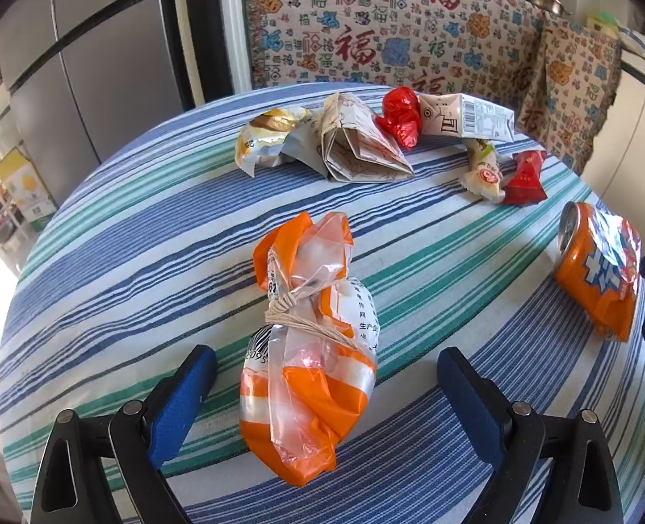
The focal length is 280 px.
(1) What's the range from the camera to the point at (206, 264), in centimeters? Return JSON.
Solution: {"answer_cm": 14.3}
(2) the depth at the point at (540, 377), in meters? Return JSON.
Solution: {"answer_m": 0.095}
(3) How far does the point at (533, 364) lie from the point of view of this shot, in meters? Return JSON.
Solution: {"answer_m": 0.100}
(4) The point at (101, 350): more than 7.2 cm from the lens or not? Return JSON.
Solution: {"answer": true}
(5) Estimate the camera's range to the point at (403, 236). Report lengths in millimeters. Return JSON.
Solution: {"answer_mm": 153}
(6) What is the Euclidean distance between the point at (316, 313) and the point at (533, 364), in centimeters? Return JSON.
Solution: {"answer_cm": 11.2}
